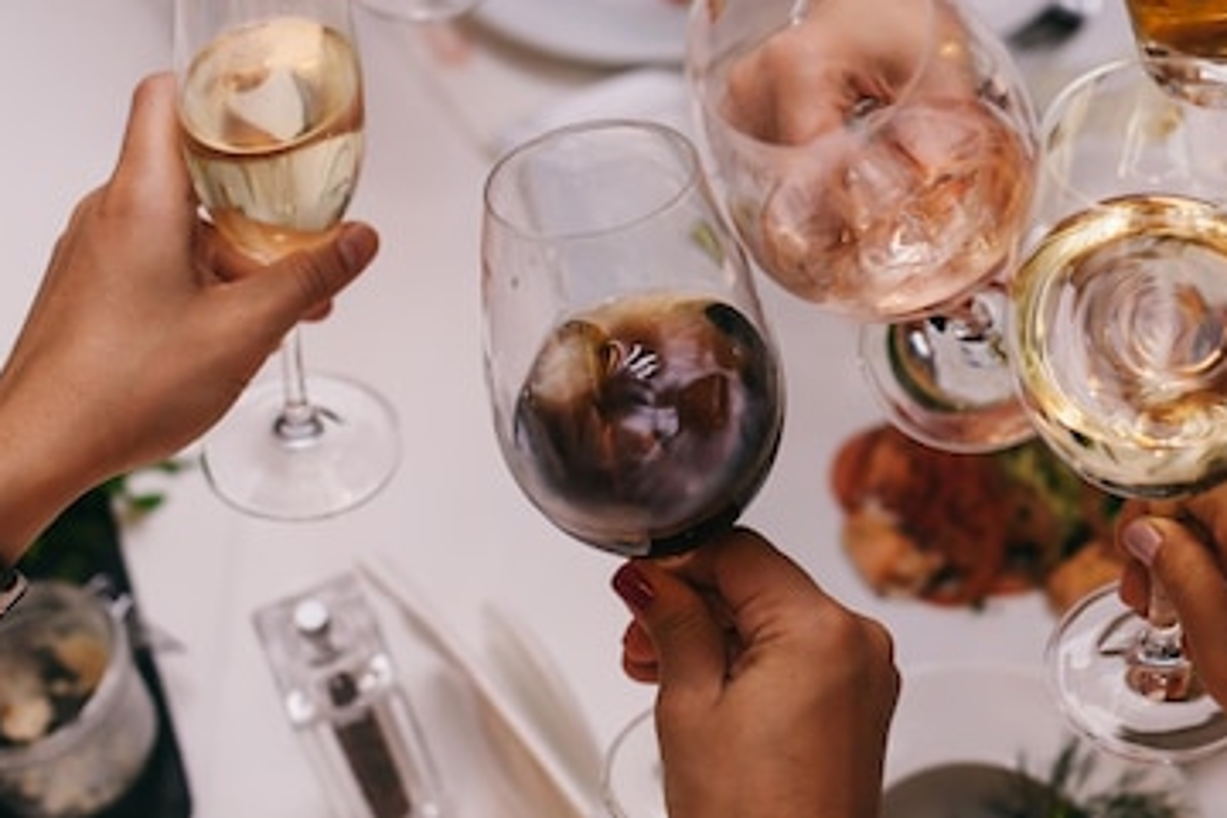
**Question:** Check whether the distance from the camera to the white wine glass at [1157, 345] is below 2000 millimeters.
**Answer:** Yep.

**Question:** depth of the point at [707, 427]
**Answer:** 1073 millimeters.

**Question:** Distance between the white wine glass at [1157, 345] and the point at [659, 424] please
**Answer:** 159 millimeters.

